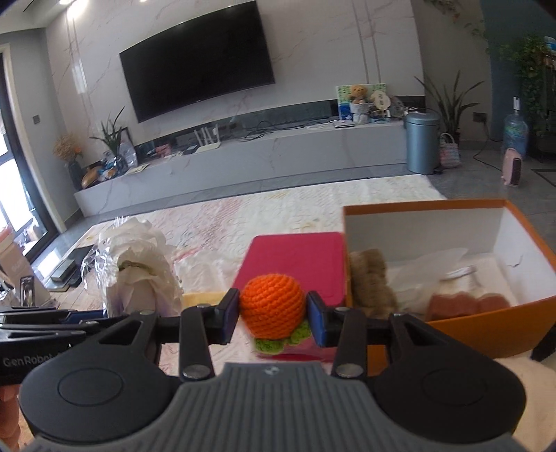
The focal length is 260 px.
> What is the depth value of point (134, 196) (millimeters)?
Roughly 2034 mm.
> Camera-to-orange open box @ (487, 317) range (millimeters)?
Roughly 167 mm.
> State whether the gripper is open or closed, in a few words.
Closed on an orange ball
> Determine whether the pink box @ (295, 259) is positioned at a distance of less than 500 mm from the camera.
Yes.
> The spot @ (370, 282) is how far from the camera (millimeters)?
Roughly 264 mm.
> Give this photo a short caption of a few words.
Gripper with orange ball above cluttered table
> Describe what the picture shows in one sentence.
A black gripper holds a shiny orange ball over a table with a pink box, a crumpled clear plastic bag and an open orange box with brown and white items inside, in a room with a wall-mounted screen and plants.
